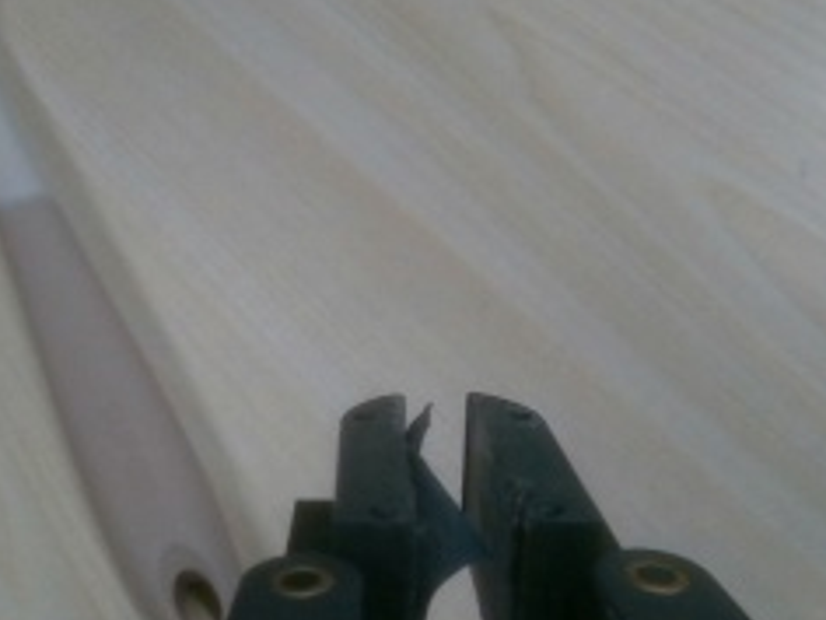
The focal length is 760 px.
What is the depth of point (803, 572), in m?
0.16
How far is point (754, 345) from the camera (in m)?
0.18
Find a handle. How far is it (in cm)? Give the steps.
Location: (152, 502)
Opposite edges: (70, 444), (166, 402)
Apparent span = √((166 - 70)² + (444 - 402)²) = 105 px
True span ≈ 2.4 cm
Depth = focal length · true span / apparent span = 760 · 2.4 / 105 = 17.4 cm
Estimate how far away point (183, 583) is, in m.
0.16
